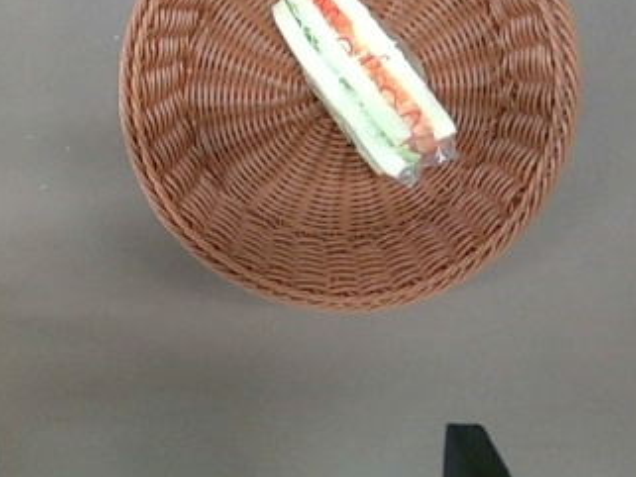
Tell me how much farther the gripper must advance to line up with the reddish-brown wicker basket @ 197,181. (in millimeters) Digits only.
385
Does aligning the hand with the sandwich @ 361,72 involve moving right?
yes
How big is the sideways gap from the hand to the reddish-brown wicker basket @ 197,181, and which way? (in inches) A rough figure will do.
left 2
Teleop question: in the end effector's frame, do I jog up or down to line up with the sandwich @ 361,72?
up
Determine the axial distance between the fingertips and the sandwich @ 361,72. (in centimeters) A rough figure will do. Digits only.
30
